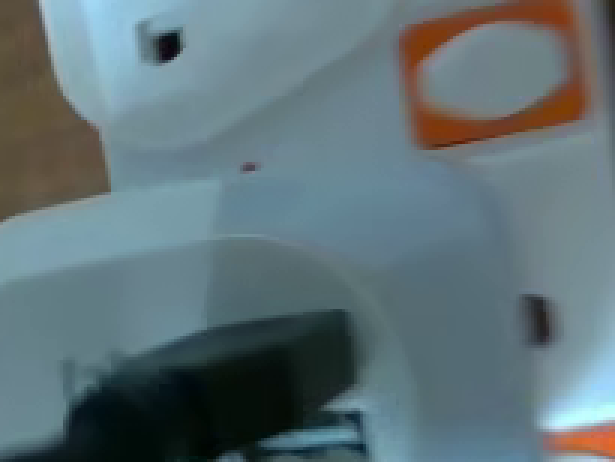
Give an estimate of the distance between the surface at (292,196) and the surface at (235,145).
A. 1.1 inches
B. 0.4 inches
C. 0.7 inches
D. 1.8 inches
A. 1.1 inches
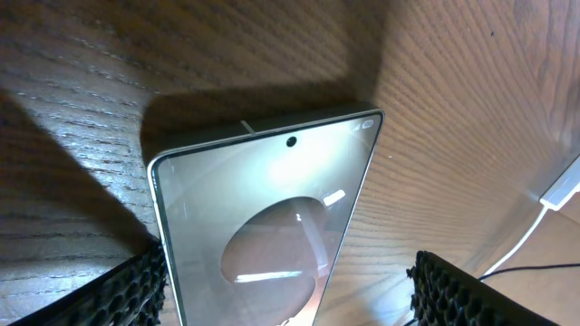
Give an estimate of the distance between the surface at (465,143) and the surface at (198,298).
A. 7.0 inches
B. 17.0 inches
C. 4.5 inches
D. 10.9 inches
A. 7.0 inches
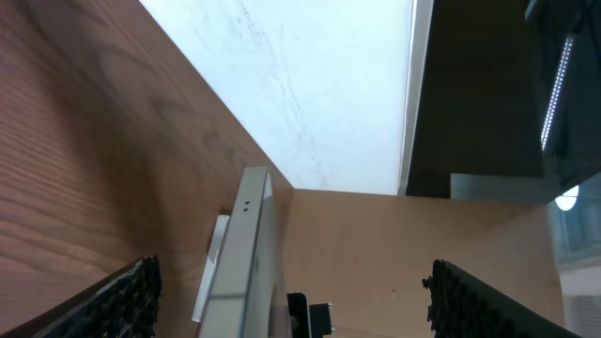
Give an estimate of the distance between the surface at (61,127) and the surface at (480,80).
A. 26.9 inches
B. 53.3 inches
A. 26.9 inches
